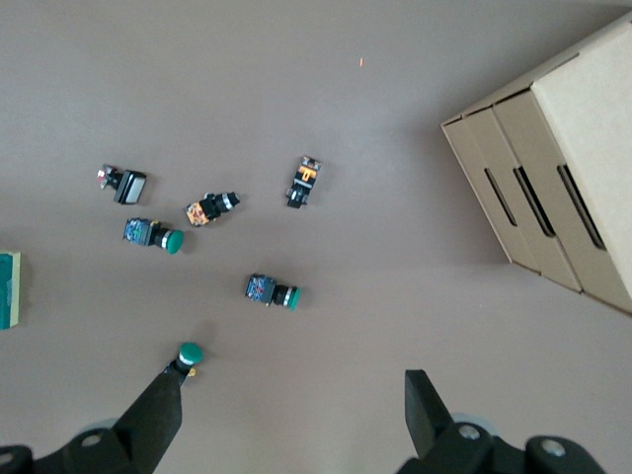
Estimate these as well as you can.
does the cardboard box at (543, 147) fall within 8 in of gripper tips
no

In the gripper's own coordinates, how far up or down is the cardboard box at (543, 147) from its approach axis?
up by 4.7 in

